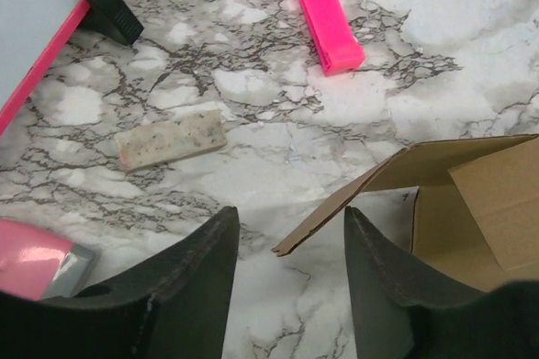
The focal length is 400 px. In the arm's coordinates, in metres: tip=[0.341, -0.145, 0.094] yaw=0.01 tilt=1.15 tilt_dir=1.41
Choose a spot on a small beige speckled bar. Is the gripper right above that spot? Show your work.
Small beige speckled bar: pixel (158, 142)
Spot straight below the gripper: (245, 232)
Gap right in the image ≈ -0.050 m
Gap up in the image ≈ 0.042 m
Image right, in the arm's axes = (cos(yaw), sin(yaw)) = (cos(0.01), sin(0.01)) = (1.000, 0.010)
Image up, in the arm's axes = (-sin(yaw), cos(yaw)) = (-0.010, 1.000)
Move = gap right * image right + gap up * image up = -0.050 * (1.000, 0.010) + 0.042 * (-0.010, 1.000) = (-0.050, 0.042) m
Goal = tip + move = (0.341, -0.145) + (-0.050, 0.042) = (0.291, -0.103) m
Length of the move = sqrt((-0.050)^2 + 0.042^2) = 0.065 m
Lined up (within 0.02 m)? 0.065 >= 0.02, so no
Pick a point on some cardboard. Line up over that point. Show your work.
Cardboard: pixel (533, 206)
Spot straight below the gripper: (245, 232)
Gap right in the image ≈ 0.079 m
Gap up in the image ≈ 0.001 m
Image right, in the arm's axes = (cos(yaw), sin(yaw)) = (cos(0.01), sin(0.01)) = (1.000, 0.010)
Image up, in the arm's axes = (-sin(yaw), cos(yaw)) = (-0.010, 1.000)
Move = gap right * image right + gap up * image up = 0.079 * (1.000, 0.010) + 0.001 * (-0.010, 1.000) = (0.079, 0.002) m
Goal = tip + move = (0.341, -0.145) + (0.079, 0.002) = (0.420, -0.143) m
Length of the move = sqrt(0.079^2 + 0.002^2) = 0.079 m
Lined up before the move (within 0.02 m)? 0.079 >= 0.02, so no
